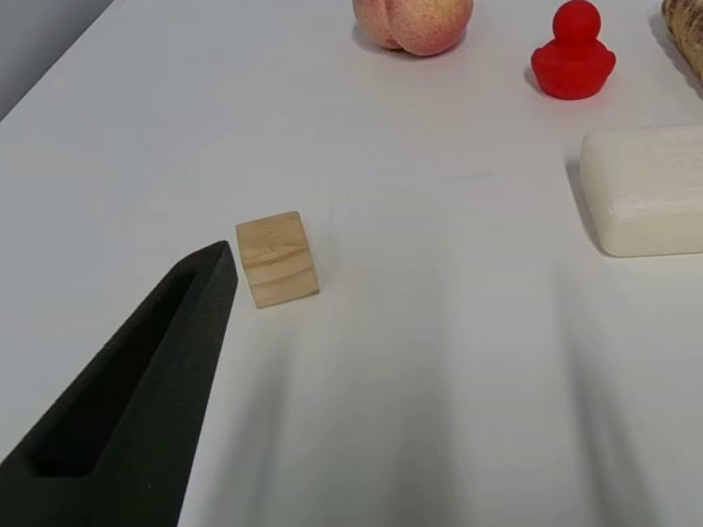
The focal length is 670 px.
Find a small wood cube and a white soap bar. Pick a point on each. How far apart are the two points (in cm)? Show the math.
Small wood cube: at (276, 264), depth ≈ 24.8 cm
White soap bar: at (698, 187), depth ≈ 25.9 cm
Difference across the image ≈ 16.3 cm
Depth difference = 25.9 − 24.8 = 1.1 cm
Total distance = √(difference across the image² + depth difference²) = √(16.3² + 1.1²) = 16.3 cm
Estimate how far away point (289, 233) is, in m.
0.25
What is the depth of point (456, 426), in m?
0.21
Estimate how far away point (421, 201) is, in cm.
30.7
